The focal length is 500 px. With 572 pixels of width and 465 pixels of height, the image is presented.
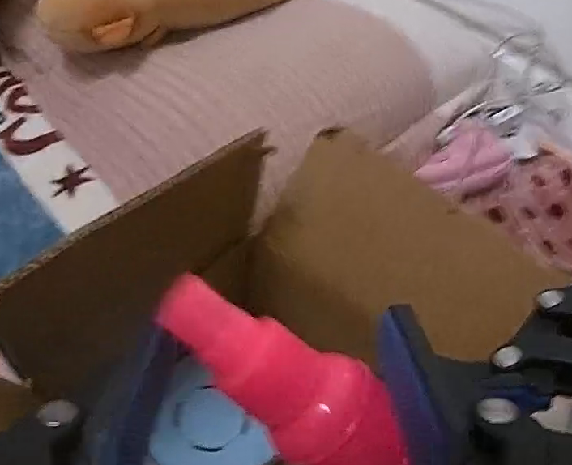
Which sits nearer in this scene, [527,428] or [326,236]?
[527,428]

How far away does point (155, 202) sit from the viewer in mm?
176

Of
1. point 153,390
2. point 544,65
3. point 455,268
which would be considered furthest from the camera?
point 544,65

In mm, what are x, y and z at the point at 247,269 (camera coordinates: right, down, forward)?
(-21, 20, 270)

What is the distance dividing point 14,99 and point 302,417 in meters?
0.49

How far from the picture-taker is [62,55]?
450 millimetres

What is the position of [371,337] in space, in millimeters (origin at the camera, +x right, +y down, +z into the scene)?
(41, 51, 233)

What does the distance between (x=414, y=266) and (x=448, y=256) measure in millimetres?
16

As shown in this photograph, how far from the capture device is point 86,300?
0.18 m

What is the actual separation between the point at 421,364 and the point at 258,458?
0.629 ft

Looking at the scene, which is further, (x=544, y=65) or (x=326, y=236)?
(x=544, y=65)

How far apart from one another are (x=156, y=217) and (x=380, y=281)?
0.10 meters

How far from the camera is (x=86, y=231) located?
0.16m

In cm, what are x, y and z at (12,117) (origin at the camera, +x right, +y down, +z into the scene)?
(-28.2, -11.3, 44.7)

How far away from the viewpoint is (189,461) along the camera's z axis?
0.25 m

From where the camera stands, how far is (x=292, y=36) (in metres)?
0.42

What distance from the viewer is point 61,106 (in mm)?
444

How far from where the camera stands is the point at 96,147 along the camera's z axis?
409 mm

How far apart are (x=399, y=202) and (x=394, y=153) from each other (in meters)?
0.21

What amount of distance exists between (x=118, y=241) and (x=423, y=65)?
0.37m

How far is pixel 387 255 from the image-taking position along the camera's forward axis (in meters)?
0.22

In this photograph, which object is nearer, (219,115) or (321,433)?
(321,433)

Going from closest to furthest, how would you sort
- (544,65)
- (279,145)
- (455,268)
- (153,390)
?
1. (153,390)
2. (455,268)
3. (279,145)
4. (544,65)
